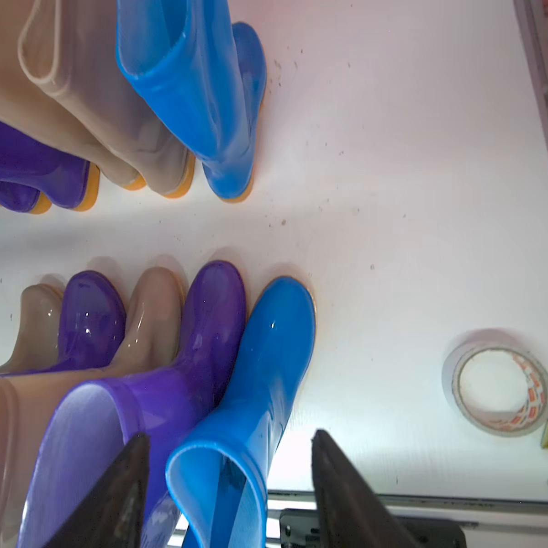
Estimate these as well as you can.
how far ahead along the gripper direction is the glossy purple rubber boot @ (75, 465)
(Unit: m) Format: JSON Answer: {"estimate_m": 0.049}
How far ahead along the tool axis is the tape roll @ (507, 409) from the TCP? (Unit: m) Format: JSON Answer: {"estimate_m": 0.184}
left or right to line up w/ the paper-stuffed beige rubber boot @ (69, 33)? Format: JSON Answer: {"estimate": "left"}
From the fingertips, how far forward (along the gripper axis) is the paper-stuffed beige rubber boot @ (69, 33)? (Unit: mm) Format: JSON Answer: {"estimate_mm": 193}
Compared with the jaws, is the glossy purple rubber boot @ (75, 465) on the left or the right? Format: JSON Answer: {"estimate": "left"}
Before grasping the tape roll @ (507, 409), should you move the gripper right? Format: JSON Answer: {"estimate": true}
